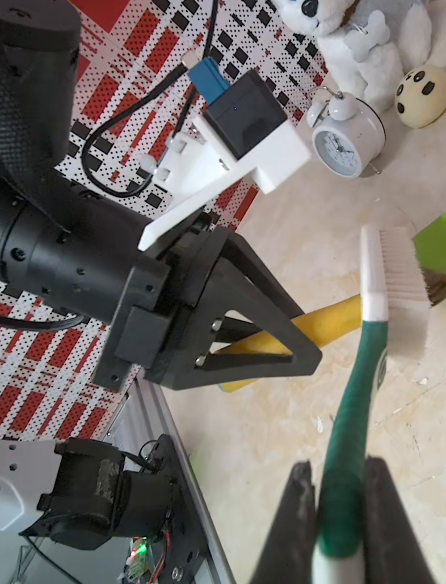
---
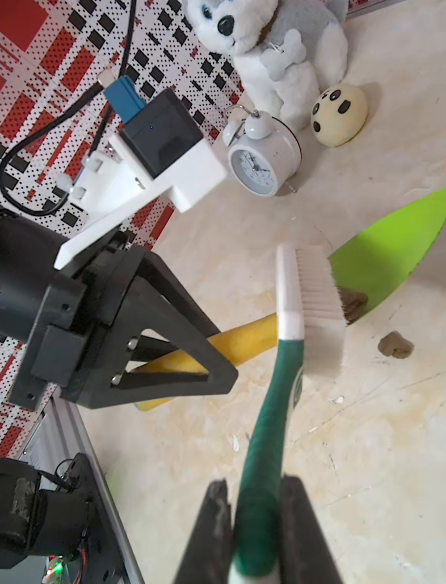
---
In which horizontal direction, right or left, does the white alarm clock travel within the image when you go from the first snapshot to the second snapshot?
Left
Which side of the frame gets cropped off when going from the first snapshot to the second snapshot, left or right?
Left
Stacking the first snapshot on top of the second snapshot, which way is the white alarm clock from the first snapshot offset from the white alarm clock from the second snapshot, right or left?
Right
